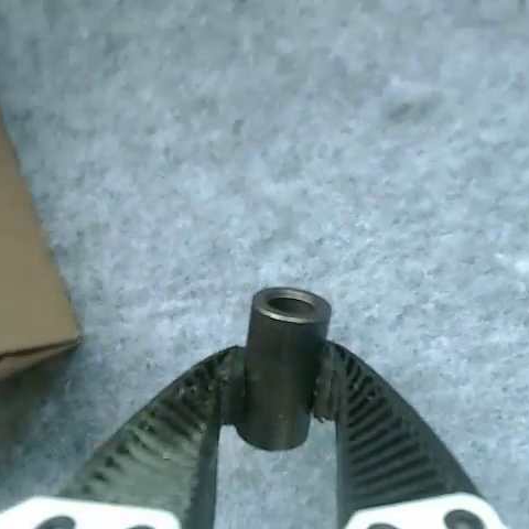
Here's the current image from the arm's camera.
Planning a pinch grasp on the held sleeve at pixel (x=280, y=380): how wide is it?
Answer:
1.7 centimetres
What is the length of the held sleeve at pixel (x=280, y=380) at its widest or tallest, whichever is longer?
Answer:
3.8 centimetres
